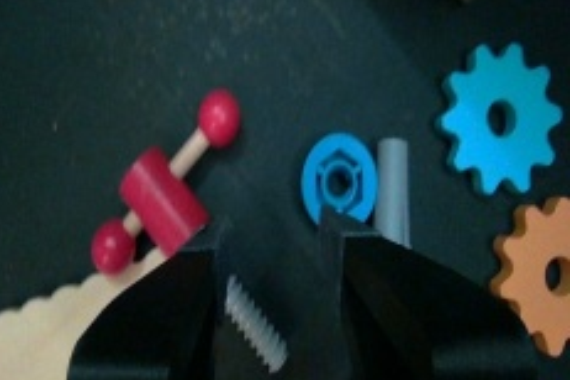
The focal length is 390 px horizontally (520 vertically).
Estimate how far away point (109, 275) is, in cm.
18.4
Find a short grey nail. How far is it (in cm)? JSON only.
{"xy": [391, 178], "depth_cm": 17.7}
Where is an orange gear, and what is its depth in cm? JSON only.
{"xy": [539, 277], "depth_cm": 17.7}
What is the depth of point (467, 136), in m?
0.181
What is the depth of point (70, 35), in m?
0.208
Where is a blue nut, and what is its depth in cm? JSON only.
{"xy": [334, 176], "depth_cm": 18.9}
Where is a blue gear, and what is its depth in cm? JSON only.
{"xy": [504, 109], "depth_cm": 18.7}
